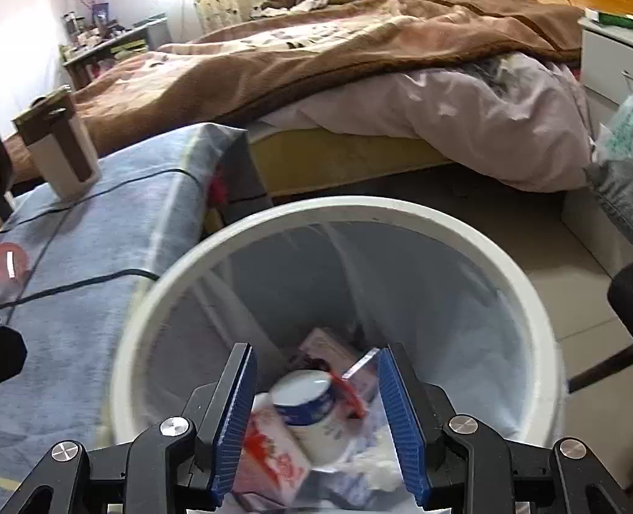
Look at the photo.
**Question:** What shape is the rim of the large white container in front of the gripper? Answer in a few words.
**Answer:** Round, like a ring

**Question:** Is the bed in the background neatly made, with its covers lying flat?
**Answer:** No, its covers are rumpled and hang over the side.

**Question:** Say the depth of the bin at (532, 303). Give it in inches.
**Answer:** 7.1 inches

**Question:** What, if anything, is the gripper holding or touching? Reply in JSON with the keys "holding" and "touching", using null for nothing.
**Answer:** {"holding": null, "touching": null}

